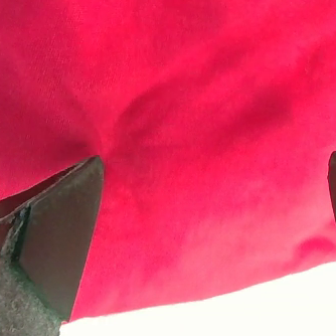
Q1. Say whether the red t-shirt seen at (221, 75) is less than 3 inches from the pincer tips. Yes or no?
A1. Yes

